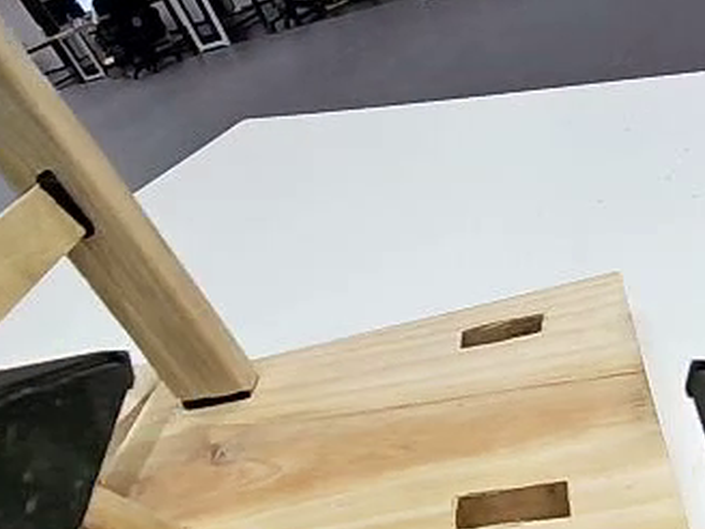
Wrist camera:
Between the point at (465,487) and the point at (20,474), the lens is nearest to the point at (20,474).
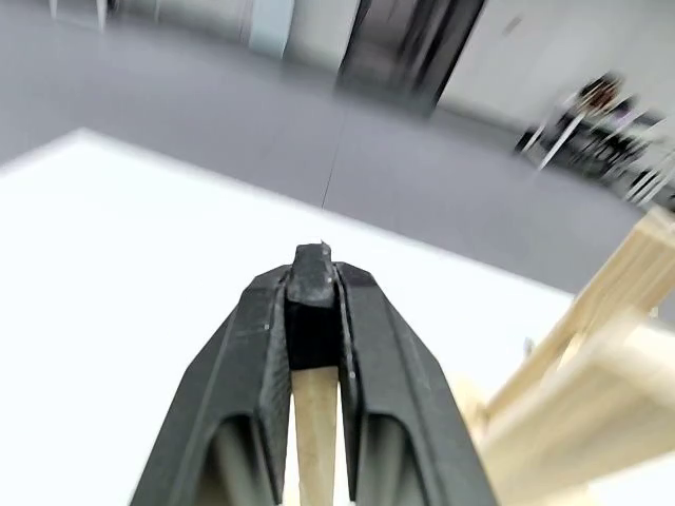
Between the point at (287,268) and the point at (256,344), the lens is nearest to the point at (256,344).
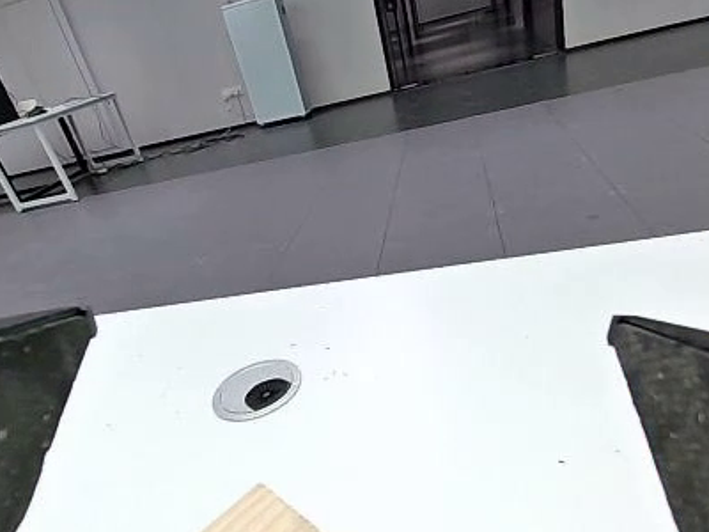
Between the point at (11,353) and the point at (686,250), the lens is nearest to the point at (11,353).
